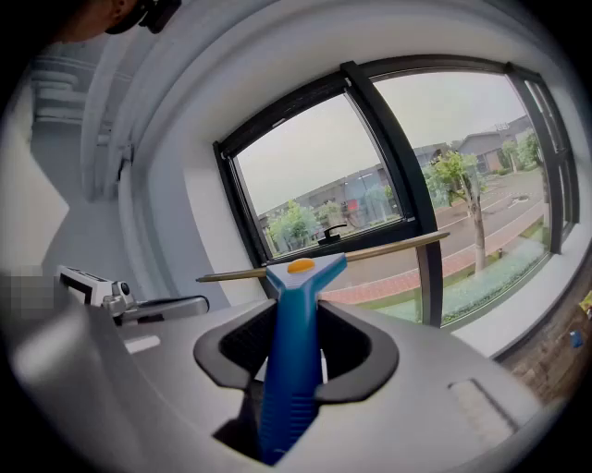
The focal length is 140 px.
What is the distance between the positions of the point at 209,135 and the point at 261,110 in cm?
35.2

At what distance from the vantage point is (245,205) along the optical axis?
0.80 m

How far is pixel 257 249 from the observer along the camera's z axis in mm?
817

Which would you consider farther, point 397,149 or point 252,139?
point 252,139

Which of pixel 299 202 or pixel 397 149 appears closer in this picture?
pixel 397 149

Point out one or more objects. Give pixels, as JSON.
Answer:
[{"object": "blade", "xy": [389, 246]}]

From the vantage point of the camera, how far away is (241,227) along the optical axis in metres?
0.78

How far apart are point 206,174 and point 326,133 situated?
2.313 feet

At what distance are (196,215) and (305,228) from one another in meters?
0.57

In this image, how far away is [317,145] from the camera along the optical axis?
0.68m

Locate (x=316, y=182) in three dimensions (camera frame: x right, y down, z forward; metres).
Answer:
(0.096, -0.277, 0.721)

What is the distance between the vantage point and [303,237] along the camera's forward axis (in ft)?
2.62

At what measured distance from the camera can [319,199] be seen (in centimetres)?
73.3

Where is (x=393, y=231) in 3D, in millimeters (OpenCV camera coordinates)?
(430, -11, 563)

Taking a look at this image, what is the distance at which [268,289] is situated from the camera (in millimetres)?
799

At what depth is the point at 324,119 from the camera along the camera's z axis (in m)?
0.64

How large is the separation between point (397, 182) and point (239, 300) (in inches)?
36.96
